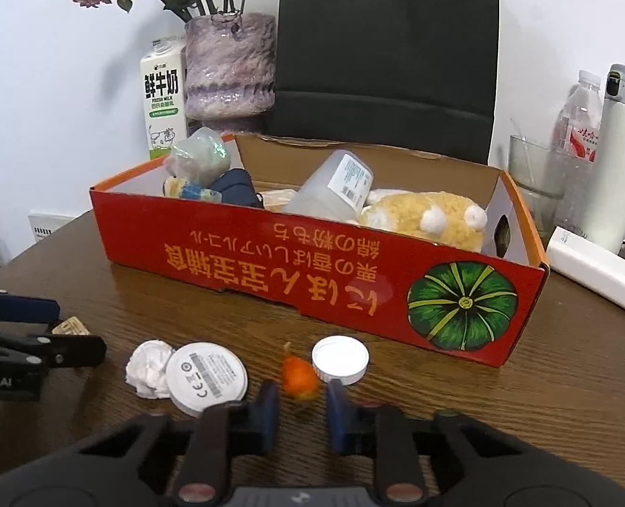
nearer the camera, the spot at (x=458, y=212) or the spot at (x=384, y=57) ... the spot at (x=458, y=212)
which nearer the spot at (x=324, y=468) vs the spot at (x=159, y=334) ... the spot at (x=324, y=468)
the spot at (x=88, y=131) farther than the spot at (x=162, y=45) by ... 9.4 inches
viewer distance to the spot at (x=246, y=184) ... 12.0 inches
the spot at (x=162, y=45) → the spot at (x=246, y=184) length ... 13.3 inches
